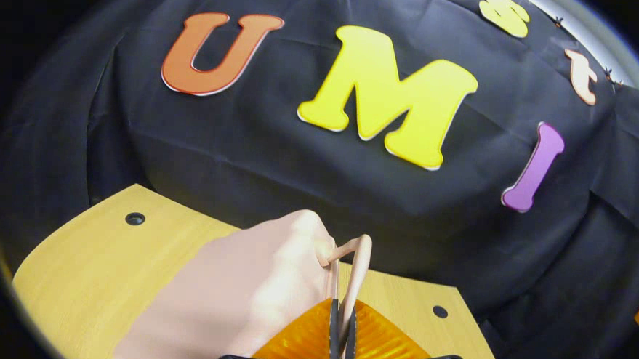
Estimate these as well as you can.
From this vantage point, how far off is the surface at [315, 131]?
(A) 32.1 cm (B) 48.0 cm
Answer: B
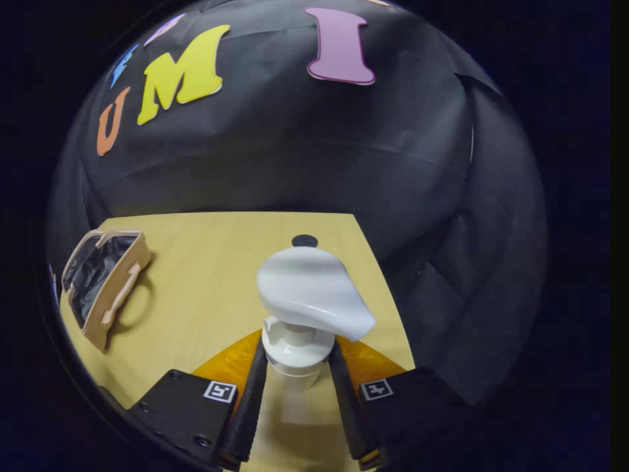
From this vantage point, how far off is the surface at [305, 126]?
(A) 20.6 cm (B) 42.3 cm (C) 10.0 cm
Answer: B
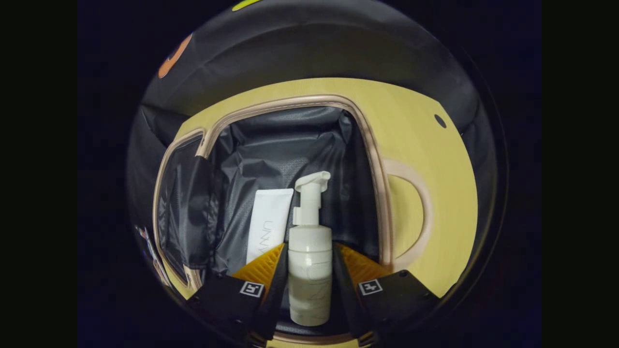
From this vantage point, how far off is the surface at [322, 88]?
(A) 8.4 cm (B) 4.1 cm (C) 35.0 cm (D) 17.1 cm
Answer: C
